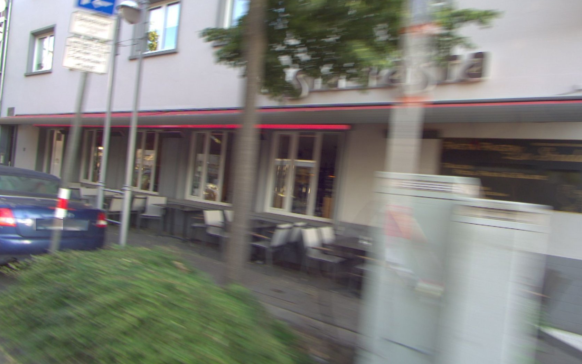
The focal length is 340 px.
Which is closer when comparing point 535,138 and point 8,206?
point 8,206

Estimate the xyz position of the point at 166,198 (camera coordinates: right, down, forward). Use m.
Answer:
(-3.24, 0.43, 8.85)

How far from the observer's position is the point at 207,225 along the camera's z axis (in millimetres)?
6668

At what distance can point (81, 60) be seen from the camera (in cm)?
348

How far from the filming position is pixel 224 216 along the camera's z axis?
7942 millimetres

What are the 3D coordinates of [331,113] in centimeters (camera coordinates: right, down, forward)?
(54, -88, 463)

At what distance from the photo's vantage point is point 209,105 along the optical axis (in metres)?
8.49

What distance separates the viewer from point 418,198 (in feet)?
6.97

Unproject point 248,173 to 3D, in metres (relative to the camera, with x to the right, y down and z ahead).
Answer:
(-0.42, -0.08, 3.38)

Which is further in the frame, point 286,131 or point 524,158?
point 286,131

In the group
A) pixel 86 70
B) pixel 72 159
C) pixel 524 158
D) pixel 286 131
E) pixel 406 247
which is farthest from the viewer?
pixel 72 159

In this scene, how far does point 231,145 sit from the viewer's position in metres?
14.6

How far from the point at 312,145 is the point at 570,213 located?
8421 mm

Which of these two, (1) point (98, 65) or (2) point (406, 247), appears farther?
(1) point (98, 65)

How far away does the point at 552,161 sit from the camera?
16.2 feet

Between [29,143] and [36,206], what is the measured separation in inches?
445

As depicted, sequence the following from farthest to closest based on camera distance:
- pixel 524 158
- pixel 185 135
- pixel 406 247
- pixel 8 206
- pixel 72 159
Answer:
pixel 72 159 → pixel 185 135 → pixel 524 158 → pixel 8 206 → pixel 406 247

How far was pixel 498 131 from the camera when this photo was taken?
531cm

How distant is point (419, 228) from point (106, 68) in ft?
10.9

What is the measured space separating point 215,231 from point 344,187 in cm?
272

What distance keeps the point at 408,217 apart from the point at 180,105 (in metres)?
8.31

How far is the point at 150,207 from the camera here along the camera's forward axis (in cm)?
873

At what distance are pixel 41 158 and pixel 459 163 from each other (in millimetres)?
14050
